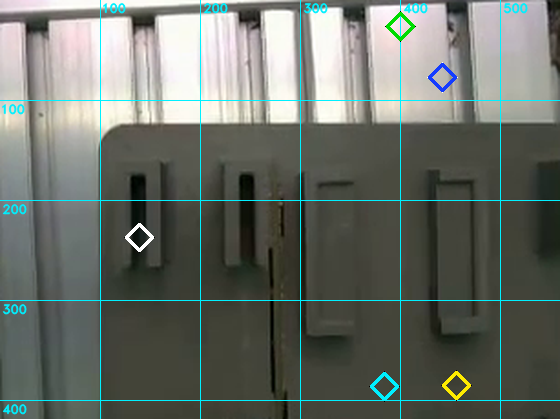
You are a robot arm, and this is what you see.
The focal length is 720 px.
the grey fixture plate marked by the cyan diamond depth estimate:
27 cm
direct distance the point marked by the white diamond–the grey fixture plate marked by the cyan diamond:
10 cm
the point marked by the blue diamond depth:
28 cm
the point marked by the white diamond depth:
25 cm
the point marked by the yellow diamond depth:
27 cm
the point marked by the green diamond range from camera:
27 cm
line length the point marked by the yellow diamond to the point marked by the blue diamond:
11 cm
